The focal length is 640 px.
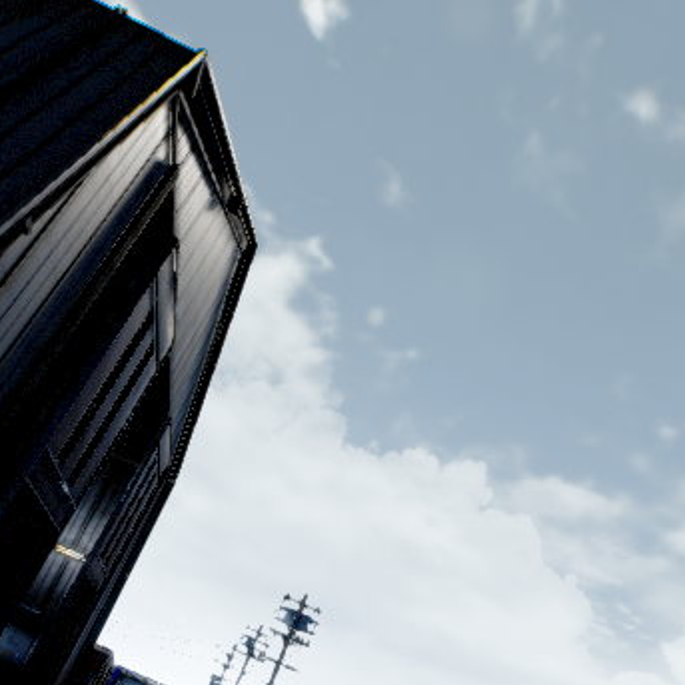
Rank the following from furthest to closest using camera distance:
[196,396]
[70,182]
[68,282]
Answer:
1. [196,396]
2. [68,282]
3. [70,182]

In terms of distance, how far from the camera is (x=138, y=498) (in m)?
23.7

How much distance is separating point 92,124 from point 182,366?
45.1 ft

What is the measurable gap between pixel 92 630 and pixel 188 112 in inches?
951

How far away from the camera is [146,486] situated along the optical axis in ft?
79.6

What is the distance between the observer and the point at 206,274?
1992 centimetres

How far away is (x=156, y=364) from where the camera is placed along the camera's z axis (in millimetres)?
17683

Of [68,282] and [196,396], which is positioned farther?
[196,396]

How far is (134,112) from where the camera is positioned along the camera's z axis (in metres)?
9.53

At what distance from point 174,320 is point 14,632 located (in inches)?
639

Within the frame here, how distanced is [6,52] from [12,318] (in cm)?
366

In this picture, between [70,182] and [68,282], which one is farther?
[68,282]

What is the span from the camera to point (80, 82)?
383 inches

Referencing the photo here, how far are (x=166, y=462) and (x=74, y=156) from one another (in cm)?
1999

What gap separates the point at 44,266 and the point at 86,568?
549 inches

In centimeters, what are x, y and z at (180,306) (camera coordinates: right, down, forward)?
(-459, -90, 1841)

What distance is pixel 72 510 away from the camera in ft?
50.6

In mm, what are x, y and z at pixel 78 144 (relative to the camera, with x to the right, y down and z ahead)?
(-3450, -2496, 8840)

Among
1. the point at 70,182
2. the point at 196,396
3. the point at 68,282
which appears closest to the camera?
the point at 70,182

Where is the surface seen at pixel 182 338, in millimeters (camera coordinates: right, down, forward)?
(-5060, -8, 20388)

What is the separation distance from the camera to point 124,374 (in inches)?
595

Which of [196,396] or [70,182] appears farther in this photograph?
[196,396]

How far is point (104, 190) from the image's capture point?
1050 centimetres
